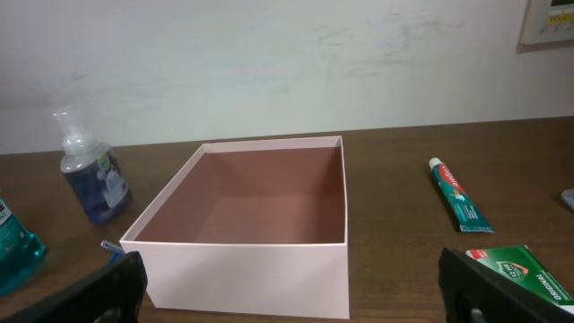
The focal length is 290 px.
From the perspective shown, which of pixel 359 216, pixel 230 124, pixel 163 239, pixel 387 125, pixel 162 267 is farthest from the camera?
pixel 230 124

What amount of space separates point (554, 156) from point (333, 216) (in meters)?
0.358

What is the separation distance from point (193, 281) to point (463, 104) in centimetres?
57.0

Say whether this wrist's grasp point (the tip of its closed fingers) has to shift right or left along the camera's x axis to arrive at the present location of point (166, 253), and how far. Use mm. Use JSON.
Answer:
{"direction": "left", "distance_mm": 98}

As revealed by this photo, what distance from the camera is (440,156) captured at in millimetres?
478

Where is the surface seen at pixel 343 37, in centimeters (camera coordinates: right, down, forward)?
(10.7, -22.6, 53.1)

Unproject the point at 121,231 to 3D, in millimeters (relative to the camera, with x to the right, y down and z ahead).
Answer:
(-232, 102, 411)

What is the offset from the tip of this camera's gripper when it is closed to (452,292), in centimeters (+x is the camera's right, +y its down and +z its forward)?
(5.1, 0.5, -0.8)

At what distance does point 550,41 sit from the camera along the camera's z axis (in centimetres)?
49.3

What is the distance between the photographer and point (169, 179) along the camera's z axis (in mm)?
530

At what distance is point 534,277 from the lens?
0.779 feet

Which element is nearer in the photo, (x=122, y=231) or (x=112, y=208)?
(x=122, y=231)

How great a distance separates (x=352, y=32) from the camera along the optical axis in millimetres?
524

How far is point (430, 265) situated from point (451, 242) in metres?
0.044

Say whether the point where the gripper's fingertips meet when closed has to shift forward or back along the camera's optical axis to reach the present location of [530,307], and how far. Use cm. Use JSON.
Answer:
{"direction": "back", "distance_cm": 3.4}

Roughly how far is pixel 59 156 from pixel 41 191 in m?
0.186

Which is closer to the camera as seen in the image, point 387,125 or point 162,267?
point 162,267

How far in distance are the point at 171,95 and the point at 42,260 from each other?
1.246 ft

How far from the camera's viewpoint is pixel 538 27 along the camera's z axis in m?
0.481

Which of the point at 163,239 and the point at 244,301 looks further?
the point at 163,239

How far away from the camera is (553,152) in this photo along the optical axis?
0.449 m

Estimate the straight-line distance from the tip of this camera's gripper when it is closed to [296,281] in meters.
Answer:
0.153

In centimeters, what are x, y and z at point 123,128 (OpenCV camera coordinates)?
(-38.5, -7.6, 69.1)

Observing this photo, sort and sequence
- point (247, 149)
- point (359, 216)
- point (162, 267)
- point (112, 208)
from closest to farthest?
point (162, 267) < point (359, 216) < point (247, 149) < point (112, 208)

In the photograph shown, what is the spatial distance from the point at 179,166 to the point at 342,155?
364 millimetres

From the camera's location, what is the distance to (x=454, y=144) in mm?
509

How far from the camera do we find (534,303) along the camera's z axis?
6.2 centimetres
